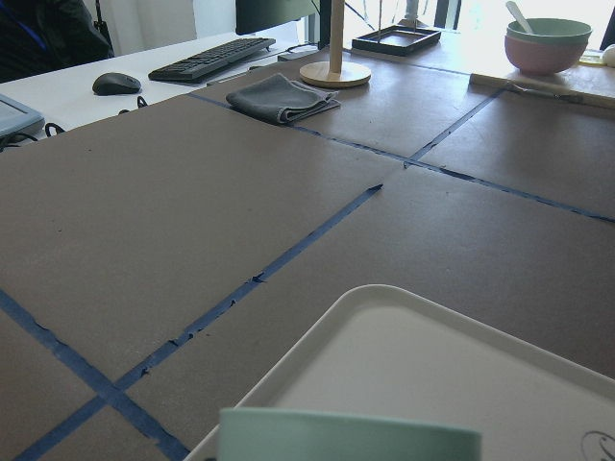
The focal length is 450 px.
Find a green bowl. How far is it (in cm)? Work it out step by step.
Location: (558, 29)
Edges: (506, 31), (591, 31)
Size in pixels = 591 − 506 = 85 px
True size ≈ 14.2 cm
Distance from the camera = focal length × true size ÷ size in pixels = 450 × 14.2 ÷ 85 = 75.2 cm
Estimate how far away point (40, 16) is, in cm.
124.5
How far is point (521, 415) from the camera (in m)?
0.25
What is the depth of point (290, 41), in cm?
137.9
